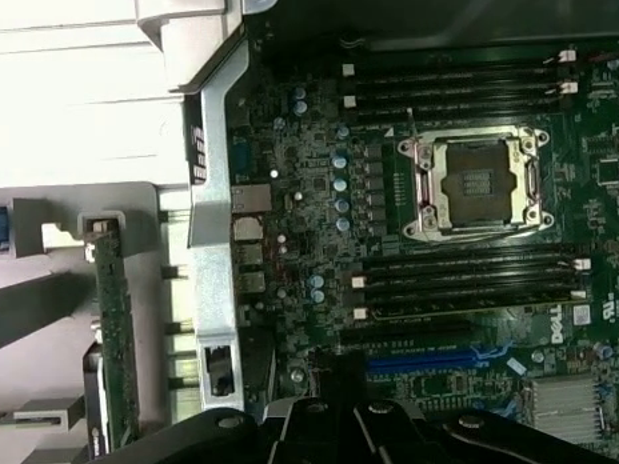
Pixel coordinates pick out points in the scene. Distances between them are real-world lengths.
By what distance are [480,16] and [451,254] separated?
0.15 meters

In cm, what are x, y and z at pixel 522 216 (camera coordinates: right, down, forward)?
(14.2, -1.0, 35.0)

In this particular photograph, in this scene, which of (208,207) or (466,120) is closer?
(208,207)

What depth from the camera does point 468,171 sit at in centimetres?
34.8

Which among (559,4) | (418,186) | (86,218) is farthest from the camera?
(418,186)

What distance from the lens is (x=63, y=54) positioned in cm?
36.1

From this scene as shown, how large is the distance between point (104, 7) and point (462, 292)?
0.31 meters

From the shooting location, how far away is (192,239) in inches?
8.02

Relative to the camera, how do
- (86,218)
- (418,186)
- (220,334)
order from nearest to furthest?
(220,334) → (86,218) → (418,186)

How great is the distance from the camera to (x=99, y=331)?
28.9cm

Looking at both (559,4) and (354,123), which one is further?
(354,123)

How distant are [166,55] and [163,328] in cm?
22.1

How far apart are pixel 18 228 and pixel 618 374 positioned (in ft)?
1.34

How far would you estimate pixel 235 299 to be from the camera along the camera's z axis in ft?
0.67

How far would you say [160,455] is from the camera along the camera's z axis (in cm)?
9.0

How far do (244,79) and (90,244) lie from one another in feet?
0.44

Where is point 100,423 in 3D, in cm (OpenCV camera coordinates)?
(-11.7, 10.7, 29.5)

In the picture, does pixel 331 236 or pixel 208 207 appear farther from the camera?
pixel 331 236

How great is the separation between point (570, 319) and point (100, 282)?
0.30 m

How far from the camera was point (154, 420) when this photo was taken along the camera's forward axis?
370 mm

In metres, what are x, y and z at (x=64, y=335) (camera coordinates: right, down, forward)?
(-0.171, 0.072, 0.367)

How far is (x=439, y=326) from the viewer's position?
355 millimetres

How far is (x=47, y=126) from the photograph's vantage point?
36.4 cm
